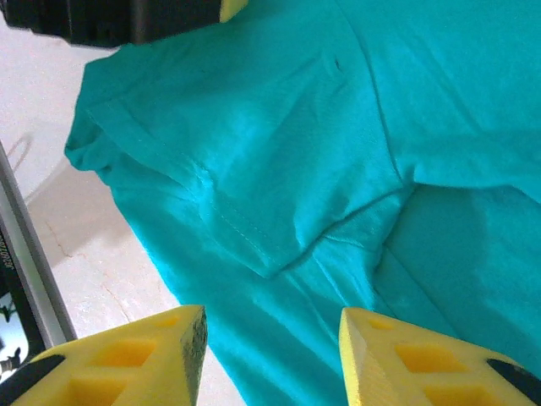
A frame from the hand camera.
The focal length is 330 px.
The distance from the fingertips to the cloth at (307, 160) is 8.0 cm.
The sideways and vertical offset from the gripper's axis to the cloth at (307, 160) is 1.5 cm to the right and 2.2 cm up.
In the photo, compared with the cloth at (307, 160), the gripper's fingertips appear lower.
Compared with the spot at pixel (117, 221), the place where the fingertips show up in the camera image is lower.
